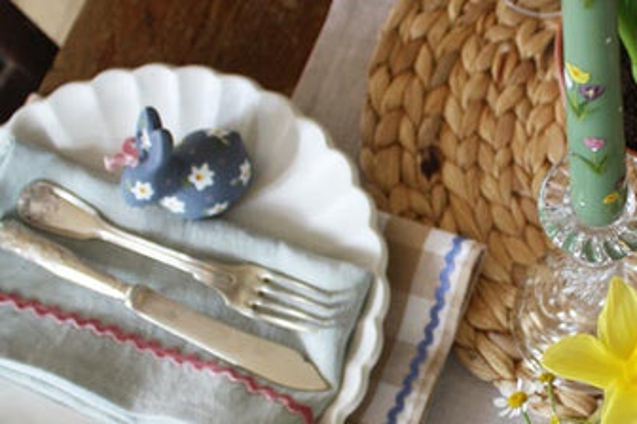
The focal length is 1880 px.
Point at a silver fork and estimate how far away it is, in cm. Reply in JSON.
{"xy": [215, 275], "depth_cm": 100.5}
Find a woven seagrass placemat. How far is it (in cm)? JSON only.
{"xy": [509, 123], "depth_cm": 106.0}
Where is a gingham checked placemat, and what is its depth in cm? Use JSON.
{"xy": [400, 362], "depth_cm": 101.4}
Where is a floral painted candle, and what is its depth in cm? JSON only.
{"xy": [590, 29], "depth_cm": 78.6}
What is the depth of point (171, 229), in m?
1.026
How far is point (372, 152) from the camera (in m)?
1.068
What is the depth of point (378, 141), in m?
1.068
